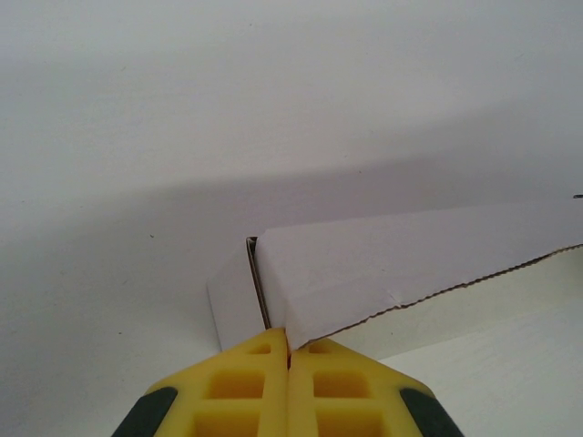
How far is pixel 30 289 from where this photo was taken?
156mm

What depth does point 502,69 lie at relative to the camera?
1.041 ft

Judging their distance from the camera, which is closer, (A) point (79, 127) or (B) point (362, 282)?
(B) point (362, 282)

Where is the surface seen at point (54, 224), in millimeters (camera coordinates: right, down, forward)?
(-110, 3, 166)

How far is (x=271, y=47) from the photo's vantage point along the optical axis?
23.6 cm

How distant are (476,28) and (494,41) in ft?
0.068

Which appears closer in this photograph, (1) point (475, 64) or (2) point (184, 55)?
(2) point (184, 55)

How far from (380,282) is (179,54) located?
187 millimetres

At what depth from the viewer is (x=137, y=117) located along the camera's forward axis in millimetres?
193

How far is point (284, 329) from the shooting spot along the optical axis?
0.297 feet

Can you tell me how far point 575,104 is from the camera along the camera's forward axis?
13.48 inches

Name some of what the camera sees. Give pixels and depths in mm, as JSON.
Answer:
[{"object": "box", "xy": [410, 259], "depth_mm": 105}]

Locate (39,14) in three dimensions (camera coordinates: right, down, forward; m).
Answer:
(-0.134, -0.110, 0.190)

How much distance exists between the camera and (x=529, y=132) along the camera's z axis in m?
0.307

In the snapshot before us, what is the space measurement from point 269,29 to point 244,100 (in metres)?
0.061

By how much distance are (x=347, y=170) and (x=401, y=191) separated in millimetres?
42

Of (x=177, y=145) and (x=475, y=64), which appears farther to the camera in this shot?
(x=475, y=64)

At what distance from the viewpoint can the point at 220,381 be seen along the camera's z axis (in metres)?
0.071
